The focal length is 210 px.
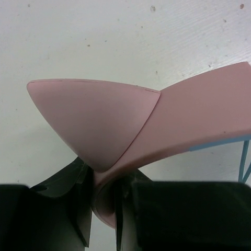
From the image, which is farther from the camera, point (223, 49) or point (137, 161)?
point (223, 49)

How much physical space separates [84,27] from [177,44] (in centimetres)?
12.9

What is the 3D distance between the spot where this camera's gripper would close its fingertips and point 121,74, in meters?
0.16

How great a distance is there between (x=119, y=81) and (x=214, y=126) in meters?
0.22

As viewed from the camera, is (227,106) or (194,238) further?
(227,106)

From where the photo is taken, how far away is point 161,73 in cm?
27.8

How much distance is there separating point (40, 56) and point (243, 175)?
32.7 cm

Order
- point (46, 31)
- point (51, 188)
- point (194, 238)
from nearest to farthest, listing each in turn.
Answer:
point (194, 238) < point (51, 188) < point (46, 31)

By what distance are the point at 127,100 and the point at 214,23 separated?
0.24m

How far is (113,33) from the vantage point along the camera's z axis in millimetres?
280

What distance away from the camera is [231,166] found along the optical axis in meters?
0.28

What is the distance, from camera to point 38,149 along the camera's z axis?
0.999 ft

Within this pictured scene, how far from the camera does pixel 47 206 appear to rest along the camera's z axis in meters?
0.04

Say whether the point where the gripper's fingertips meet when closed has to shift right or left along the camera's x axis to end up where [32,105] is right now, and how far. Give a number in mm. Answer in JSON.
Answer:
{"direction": "left", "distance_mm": 124}

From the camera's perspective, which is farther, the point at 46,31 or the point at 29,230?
the point at 46,31

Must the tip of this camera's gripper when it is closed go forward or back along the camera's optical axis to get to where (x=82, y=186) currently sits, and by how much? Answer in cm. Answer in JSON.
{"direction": "back", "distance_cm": 6.6}

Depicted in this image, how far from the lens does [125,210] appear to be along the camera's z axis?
4.7 centimetres

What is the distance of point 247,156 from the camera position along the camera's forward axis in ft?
0.91

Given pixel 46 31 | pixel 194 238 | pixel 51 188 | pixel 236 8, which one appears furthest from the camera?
pixel 46 31

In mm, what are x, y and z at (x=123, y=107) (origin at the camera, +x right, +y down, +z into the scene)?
(-1, -8, 89)

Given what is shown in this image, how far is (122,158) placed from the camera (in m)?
0.09

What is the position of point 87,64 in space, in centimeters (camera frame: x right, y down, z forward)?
(-5.5, -8.7, 28.7)

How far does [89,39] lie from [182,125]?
24.5cm

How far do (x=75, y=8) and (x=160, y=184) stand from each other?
0.31 m

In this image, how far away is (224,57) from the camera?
0.883ft

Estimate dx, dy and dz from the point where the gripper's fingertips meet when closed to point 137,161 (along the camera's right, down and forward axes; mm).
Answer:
(21, -3, -59)

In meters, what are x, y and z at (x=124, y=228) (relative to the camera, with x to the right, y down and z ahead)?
(0.000, 0.029, 0.057)
